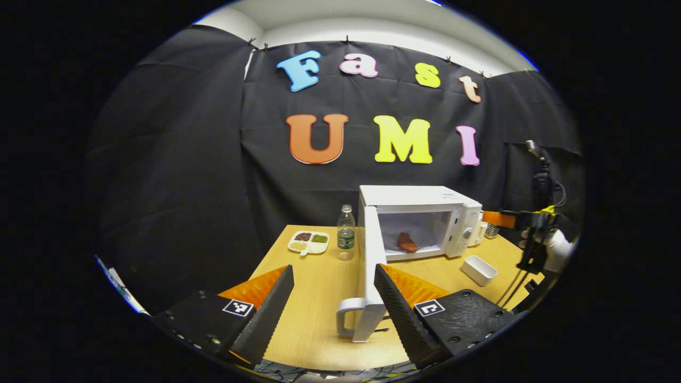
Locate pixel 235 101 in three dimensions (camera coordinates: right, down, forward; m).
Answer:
(-0.521, -0.526, 0.615)

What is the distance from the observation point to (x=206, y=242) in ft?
1.853

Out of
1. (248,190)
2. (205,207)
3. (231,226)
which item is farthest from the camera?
(248,190)

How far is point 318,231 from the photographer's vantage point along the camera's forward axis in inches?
28.60

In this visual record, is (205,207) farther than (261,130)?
No

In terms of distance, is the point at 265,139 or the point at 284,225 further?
the point at 284,225

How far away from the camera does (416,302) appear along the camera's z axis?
7.5 centimetres

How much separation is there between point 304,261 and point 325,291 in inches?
6.12

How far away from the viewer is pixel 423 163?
0.839 metres

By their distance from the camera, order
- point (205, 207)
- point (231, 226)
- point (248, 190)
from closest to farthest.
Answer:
point (205, 207) < point (231, 226) < point (248, 190)

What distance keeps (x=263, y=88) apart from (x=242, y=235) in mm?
893

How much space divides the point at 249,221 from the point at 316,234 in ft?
1.236

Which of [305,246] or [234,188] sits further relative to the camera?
[234,188]

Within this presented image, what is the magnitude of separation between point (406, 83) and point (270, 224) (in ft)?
3.884

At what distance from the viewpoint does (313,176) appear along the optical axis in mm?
802

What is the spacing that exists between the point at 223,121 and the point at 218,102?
0.113 meters

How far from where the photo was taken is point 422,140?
0.815 m

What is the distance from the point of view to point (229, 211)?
2.208 feet

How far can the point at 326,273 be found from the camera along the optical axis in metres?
0.461

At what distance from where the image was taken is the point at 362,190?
60.2cm

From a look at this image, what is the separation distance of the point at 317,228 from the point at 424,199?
0.484 meters

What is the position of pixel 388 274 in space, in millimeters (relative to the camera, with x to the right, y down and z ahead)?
(40, 74, 120)

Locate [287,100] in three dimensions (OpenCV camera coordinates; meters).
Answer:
(-0.264, -0.546, 0.719)
